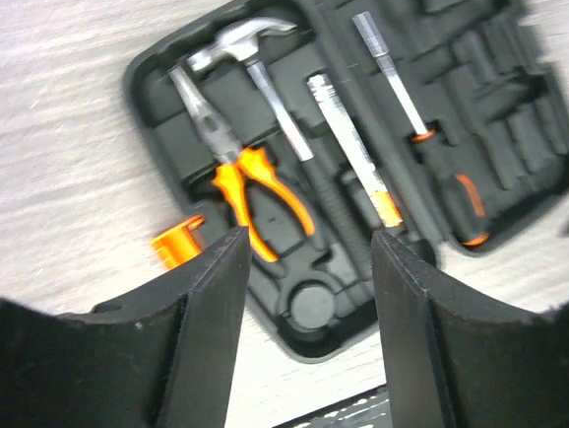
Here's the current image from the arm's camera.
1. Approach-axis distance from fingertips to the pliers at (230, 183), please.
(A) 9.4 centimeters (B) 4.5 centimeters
(A)
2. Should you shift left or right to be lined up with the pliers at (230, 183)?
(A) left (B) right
(A)
